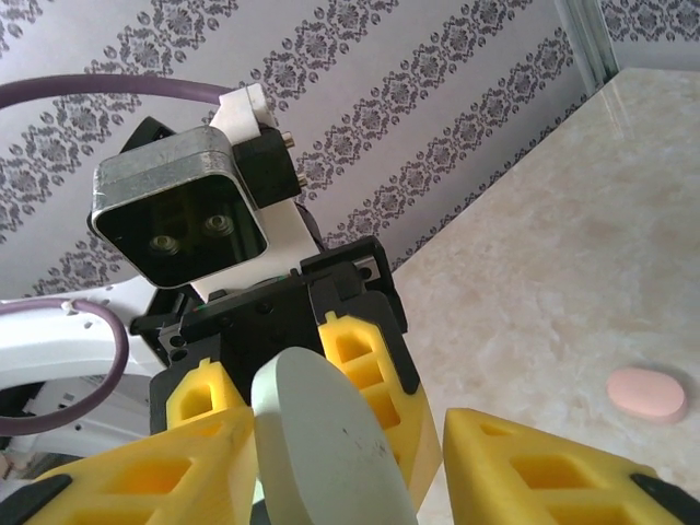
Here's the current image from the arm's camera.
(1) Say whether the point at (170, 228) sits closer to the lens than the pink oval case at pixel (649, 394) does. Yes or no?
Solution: Yes.
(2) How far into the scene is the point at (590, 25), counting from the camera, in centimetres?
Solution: About 68.9 cm.
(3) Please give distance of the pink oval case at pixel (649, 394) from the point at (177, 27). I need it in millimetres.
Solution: About 662 mm.
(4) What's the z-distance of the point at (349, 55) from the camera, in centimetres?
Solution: About 62.7 cm.
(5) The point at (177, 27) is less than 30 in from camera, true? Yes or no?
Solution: Yes.
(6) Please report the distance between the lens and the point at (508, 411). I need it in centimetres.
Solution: About 46.1 cm.
